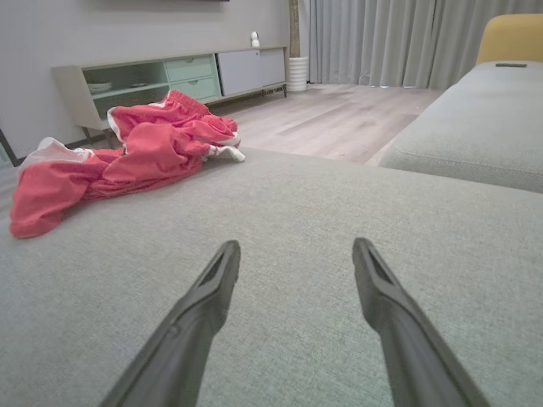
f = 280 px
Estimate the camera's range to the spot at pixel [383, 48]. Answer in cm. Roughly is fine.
341 centimeters
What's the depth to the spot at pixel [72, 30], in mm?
1906 millimeters
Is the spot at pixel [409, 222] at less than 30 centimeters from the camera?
yes
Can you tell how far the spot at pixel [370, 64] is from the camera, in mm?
3572 millimeters
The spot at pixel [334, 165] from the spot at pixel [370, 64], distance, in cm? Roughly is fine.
376 centimeters
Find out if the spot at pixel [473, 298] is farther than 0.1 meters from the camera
yes
